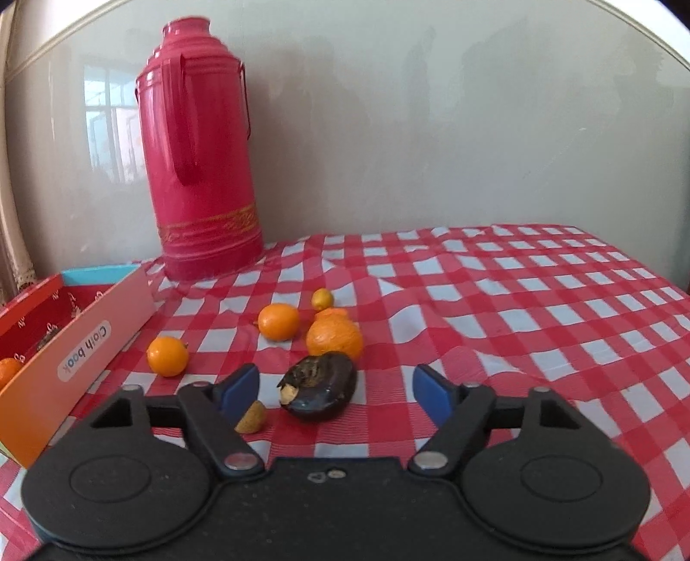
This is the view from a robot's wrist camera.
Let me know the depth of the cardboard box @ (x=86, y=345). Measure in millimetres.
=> 211 millimeters.
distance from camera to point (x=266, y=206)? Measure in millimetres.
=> 512 millimeters.
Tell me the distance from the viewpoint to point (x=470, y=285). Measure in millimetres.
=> 325 millimeters.
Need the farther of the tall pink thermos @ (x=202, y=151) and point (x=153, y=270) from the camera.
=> Point (x=153, y=270).
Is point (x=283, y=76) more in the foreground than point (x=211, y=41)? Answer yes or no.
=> No.
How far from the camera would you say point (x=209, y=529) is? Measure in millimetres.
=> 37 millimeters.
